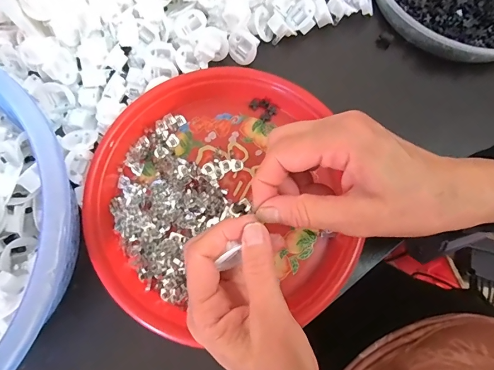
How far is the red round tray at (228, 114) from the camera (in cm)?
31.5
